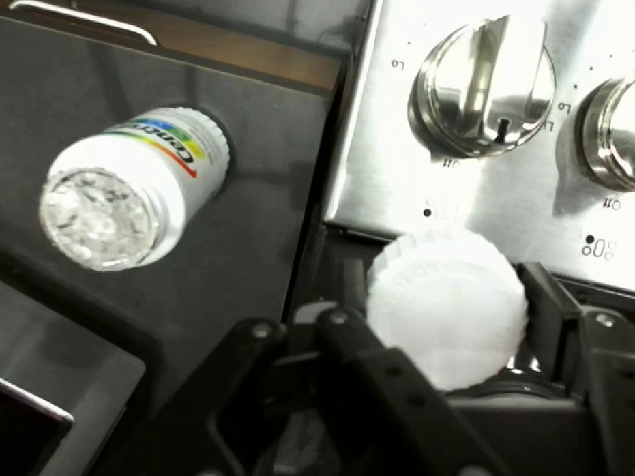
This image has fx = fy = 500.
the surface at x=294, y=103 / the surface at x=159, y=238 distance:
11 centimeters.
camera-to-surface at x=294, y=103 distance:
27 centimeters.
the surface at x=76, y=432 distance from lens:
26 centimeters.
